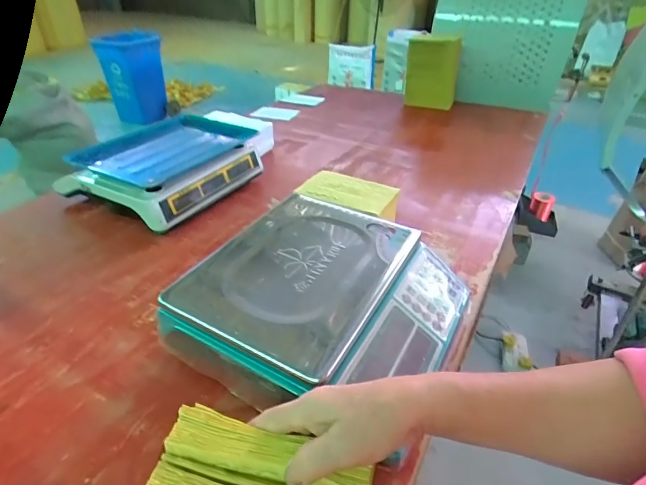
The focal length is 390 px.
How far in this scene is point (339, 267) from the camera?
0.502m

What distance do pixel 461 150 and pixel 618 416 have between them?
0.967m

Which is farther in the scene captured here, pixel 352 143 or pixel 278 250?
pixel 352 143

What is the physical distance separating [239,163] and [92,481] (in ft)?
1.975

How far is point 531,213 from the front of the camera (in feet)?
6.526

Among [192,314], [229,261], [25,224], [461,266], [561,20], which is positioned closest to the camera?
[192,314]

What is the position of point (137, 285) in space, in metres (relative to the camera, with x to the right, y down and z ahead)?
(-0.291, 0.068, 0.612)

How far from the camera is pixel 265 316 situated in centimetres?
43.1

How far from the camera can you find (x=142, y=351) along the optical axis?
1.689 ft

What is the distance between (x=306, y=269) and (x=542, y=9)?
1516mm

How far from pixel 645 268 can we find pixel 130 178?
5.681 feet

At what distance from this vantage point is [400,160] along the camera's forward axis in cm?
99.8

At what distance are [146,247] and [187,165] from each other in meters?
0.174

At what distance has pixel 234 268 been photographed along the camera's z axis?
1.638 ft

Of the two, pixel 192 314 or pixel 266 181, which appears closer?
pixel 192 314

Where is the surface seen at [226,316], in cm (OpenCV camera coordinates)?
(-10.5, 8.1, 42.6)

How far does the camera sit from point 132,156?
2.488ft

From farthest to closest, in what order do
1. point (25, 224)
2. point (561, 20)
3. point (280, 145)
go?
1. point (561, 20)
2. point (280, 145)
3. point (25, 224)

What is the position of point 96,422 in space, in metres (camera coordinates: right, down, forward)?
(-0.254, 0.202, 0.438)

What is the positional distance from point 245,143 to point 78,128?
167.3cm

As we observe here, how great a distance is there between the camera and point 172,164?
0.730m

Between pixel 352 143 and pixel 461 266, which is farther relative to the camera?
pixel 352 143

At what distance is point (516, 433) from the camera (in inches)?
11.84
